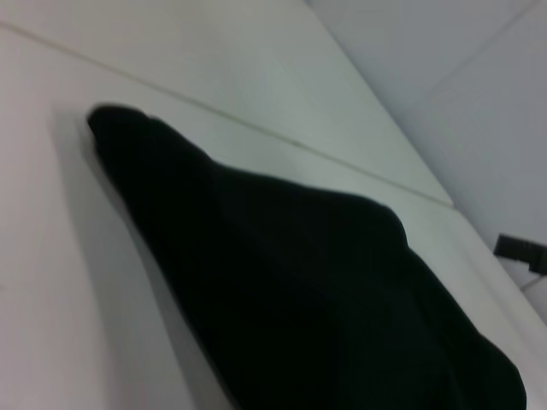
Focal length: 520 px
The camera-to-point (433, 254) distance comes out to 24 inches.
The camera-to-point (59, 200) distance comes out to 10 inches.
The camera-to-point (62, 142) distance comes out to 11 inches.
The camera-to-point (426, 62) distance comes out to 37 inches.
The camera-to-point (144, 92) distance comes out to 15 inches.
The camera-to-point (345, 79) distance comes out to 35 inches.
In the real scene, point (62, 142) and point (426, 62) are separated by 32 inches, point to point.
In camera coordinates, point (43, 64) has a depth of 12 inches.
